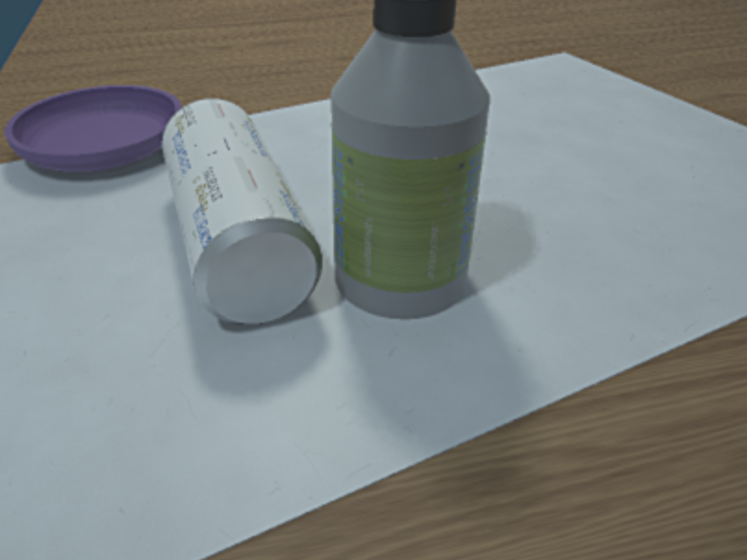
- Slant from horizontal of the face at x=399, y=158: 89 degrees
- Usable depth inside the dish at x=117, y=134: 1.6 centimeters
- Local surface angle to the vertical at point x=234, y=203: 79 degrees
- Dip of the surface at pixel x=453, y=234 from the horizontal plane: 90 degrees
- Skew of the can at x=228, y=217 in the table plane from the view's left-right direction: 69 degrees
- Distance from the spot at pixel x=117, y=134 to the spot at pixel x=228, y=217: 20.7 centimeters
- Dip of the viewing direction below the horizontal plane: 39 degrees
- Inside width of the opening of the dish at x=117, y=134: 9.9 centimeters
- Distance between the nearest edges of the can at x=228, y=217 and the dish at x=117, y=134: 2.8 centimeters
